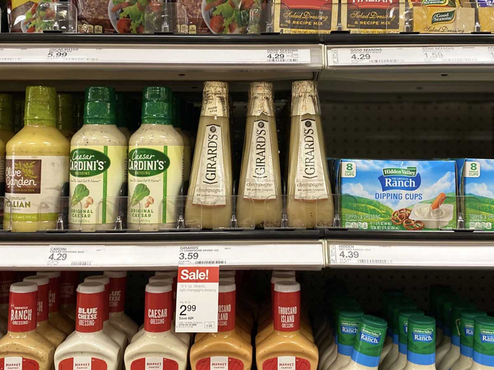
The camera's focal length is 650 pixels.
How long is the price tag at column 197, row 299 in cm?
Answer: Roughly 9.8 cm.
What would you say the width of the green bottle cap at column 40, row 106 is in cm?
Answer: Roughly 5.0 cm.
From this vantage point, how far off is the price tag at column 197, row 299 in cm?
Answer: Roughly 97.5 cm.
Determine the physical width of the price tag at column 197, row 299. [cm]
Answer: Roughly 6.1 cm.
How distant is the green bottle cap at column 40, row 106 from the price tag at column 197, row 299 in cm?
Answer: Roughly 39.5 cm.
